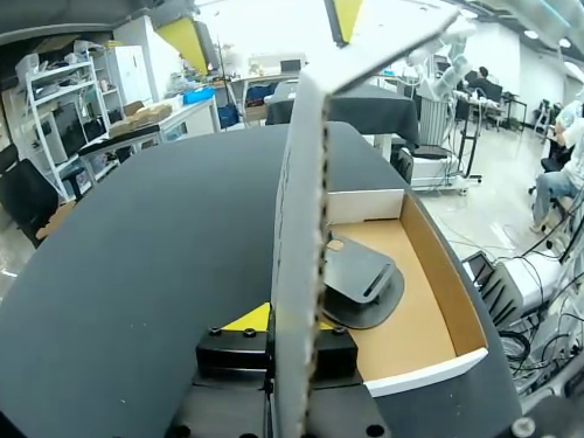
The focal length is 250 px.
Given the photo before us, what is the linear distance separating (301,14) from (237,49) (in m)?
1.36

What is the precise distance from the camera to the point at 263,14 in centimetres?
324.0

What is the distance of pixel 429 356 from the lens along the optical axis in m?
0.15

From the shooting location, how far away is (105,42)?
2.05 meters

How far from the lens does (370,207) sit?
284 mm

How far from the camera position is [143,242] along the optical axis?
29.3 centimetres

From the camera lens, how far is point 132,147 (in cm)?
294.0

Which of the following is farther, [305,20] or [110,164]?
[305,20]

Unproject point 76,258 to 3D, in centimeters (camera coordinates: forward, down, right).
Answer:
(27.1, 6.3, -33.5)

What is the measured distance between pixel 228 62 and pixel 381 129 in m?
3.97

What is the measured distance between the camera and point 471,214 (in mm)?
1452

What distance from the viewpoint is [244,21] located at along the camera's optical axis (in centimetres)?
331.7

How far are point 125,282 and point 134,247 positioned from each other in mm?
66

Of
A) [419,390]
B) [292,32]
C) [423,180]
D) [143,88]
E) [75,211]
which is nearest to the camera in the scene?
[419,390]

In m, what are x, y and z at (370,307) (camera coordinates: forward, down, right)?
(0.197, 0.077, 0.070)

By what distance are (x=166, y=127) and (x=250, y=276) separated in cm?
130.6

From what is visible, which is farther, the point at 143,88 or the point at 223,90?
the point at 223,90

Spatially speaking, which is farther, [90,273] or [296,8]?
[296,8]

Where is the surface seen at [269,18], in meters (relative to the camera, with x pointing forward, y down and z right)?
(3.294, -3.593, -0.333)

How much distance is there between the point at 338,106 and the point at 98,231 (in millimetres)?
1058

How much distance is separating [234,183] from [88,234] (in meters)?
0.28

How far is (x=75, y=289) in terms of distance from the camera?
22.2cm

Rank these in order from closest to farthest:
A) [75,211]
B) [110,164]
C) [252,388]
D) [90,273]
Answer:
[252,388]
[90,273]
[75,211]
[110,164]
